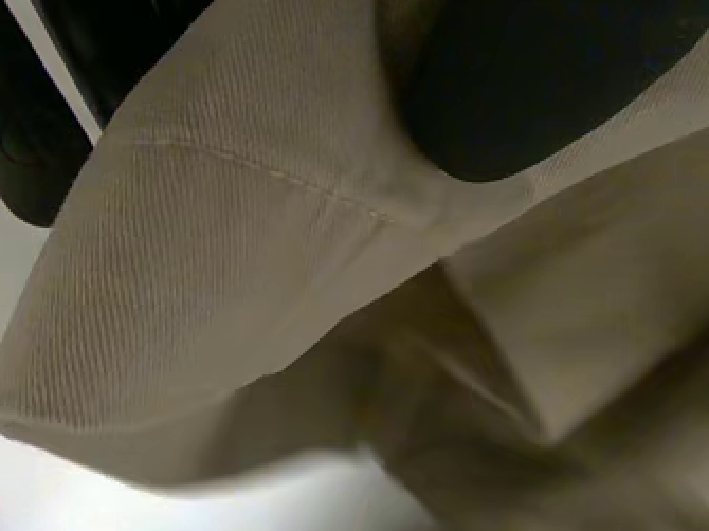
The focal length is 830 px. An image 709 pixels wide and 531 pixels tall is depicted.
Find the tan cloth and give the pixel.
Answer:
(248, 269)

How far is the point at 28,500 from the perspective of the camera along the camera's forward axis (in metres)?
0.39

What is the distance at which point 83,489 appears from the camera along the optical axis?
14.53 inches

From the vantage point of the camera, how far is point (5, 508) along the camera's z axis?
0.39 meters

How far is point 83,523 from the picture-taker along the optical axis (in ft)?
1.13

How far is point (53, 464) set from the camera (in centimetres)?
40.4
